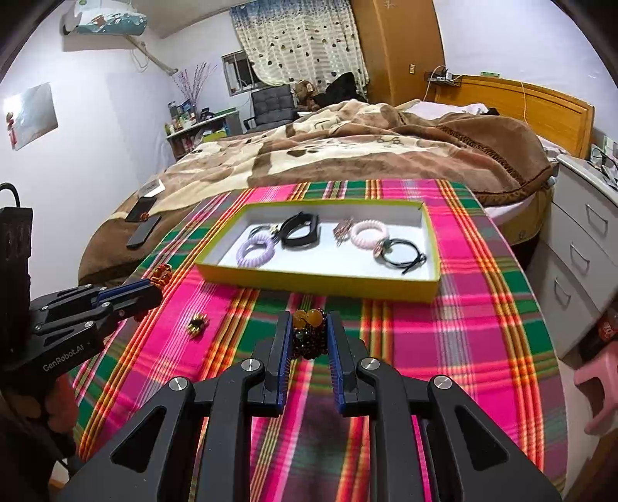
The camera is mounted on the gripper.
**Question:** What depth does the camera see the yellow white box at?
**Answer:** around 27.5 centimetres

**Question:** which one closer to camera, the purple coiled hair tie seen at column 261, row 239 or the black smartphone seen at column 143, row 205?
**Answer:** the purple coiled hair tie

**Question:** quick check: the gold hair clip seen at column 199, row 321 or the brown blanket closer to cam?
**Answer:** the gold hair clip

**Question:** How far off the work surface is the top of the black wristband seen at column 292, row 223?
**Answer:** around 2.0 centimetres

